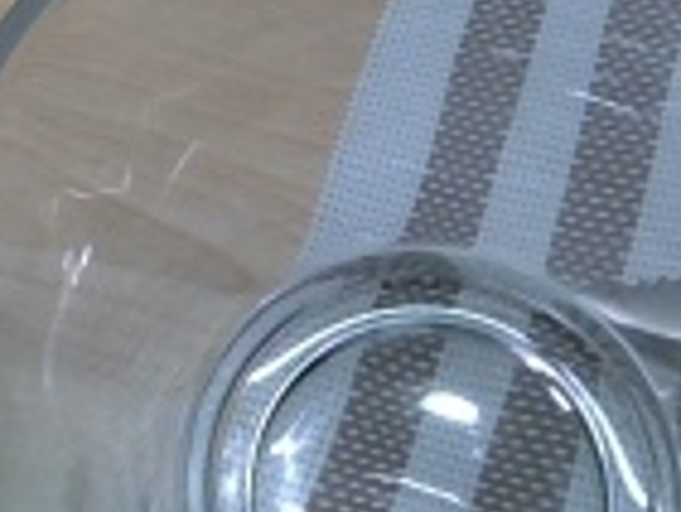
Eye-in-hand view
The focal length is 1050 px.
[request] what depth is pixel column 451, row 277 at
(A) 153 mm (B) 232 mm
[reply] (A)
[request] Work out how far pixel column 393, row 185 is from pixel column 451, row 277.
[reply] 16 mm
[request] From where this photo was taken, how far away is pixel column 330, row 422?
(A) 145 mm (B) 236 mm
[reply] (A)
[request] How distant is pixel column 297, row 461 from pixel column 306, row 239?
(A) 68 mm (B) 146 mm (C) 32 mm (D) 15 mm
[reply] (C)
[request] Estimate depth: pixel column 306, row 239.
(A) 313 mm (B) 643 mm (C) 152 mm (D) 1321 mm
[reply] (C)
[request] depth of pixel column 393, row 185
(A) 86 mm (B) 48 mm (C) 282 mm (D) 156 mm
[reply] (D)
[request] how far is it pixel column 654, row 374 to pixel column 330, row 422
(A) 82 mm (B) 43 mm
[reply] (B)
